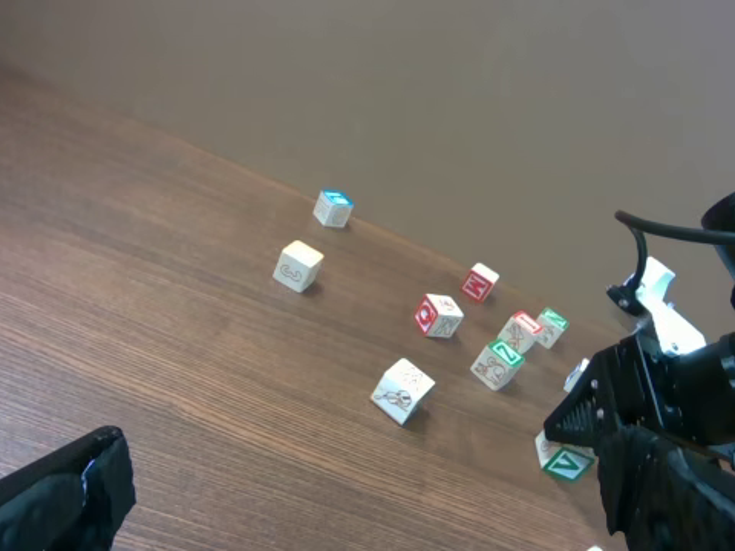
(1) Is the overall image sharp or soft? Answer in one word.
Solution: Soft
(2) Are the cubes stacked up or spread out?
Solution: Spread out
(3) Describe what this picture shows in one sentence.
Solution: Several small cubes with letters, numbers and pictures on them are scattered across a brown wood-grain surface, with black robotic gripper parts at the edges of the view.
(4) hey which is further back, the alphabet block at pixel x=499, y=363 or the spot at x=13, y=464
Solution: The alphabet block at pixel x=499, y=363.
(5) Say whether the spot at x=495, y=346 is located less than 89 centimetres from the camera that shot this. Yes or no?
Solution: Yes.
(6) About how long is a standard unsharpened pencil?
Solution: About 19 centimetres (7.5 inches)
